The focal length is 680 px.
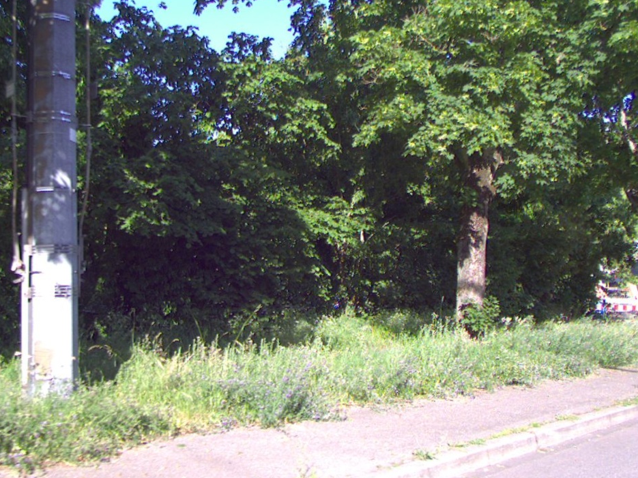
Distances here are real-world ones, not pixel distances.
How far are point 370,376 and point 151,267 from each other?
6.30m

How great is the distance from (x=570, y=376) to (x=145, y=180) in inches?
288

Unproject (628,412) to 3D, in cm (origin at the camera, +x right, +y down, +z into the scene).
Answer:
(372, 207, 900)

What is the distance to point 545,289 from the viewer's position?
2373 cm

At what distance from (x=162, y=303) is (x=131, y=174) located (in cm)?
341

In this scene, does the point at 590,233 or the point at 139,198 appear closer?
the point at 139,198

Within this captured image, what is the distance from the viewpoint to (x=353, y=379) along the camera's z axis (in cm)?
841

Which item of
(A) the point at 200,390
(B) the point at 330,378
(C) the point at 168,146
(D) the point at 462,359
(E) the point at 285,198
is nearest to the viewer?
(A) the point at 200,390

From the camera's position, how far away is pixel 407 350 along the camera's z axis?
1030 centimetres

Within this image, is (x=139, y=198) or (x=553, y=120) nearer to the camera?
(x=139, y=198)

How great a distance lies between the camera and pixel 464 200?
42.4 feet

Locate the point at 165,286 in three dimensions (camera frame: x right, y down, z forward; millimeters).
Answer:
(-3096, 914, 13376)

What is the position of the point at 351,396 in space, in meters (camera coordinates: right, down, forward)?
(0.37, 1.80, 8.14)

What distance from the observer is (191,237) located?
46.6ft

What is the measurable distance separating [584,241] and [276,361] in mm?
24185

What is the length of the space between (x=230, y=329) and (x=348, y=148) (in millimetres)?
5440

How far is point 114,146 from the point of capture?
11566 millimetres

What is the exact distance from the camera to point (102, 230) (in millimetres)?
12129

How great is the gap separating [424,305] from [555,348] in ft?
22.8

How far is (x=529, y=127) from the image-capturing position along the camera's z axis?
1269cm

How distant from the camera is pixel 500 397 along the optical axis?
896 centimetres

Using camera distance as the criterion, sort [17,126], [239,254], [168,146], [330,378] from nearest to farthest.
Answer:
[17,126] < [330,378] < [168,146] < [239,254]

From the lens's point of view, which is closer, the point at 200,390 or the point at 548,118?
the point at 200,390
